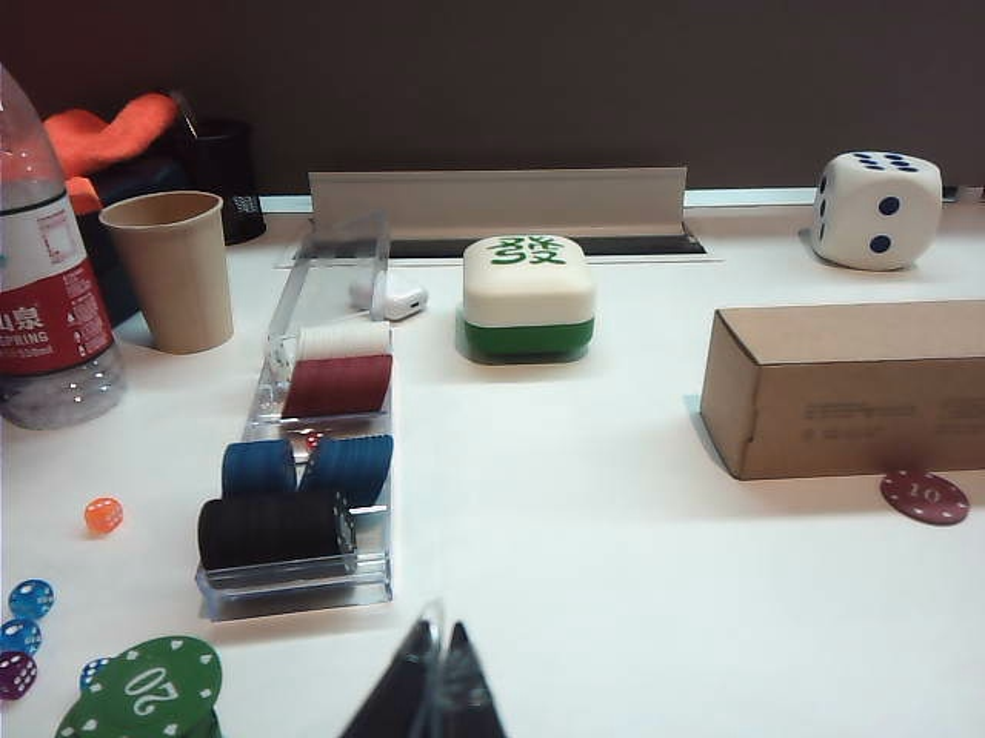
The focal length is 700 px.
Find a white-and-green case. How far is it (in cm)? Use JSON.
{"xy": [530, 297], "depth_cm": 43.4}
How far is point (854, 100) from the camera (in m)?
0.686
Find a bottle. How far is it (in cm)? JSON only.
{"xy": [46, 277], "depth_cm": 36.4}
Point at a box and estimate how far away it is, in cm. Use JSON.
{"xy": [845, 385], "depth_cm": 33.2}
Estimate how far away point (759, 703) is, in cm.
24.9
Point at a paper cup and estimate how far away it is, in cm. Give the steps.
Pixel: (168, 271)
Endpoints: (159, 192), (174, 354)
Apparent size = √((174 − 159)² + (354 − 192)²) = 163 px
Physical size ≈ 11.1 cm
Distance = focal length × physical size ÷ apparent size = 700 × 11.1 ÷ 163 = 47.7 cm
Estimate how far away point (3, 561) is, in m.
0.312
